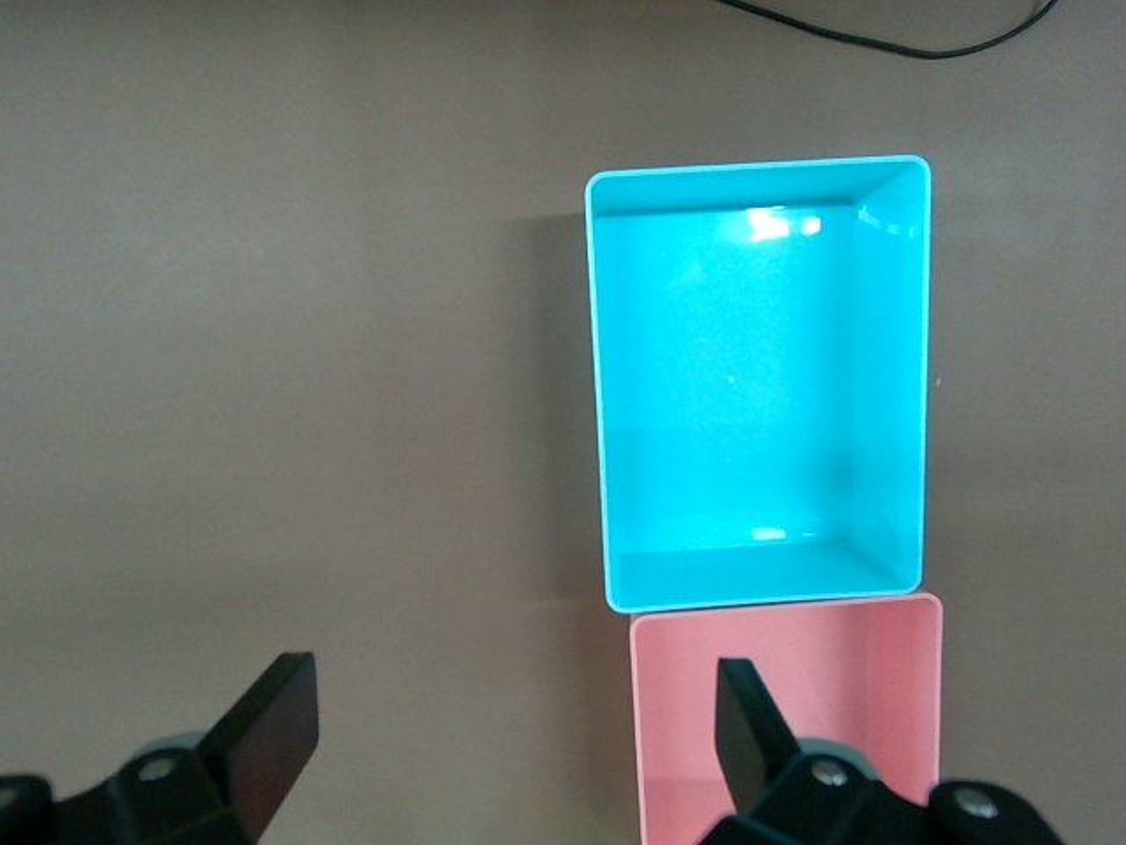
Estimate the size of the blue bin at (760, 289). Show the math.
True size ≈ 31.8 cm
Opposite edges: (756, 163), (778, 601)
Size in pixels = √((778 - 756)² + (601 - 163)²) = 439 px
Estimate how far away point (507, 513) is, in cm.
60.0
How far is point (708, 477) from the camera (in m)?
0.596
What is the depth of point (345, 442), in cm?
58.9
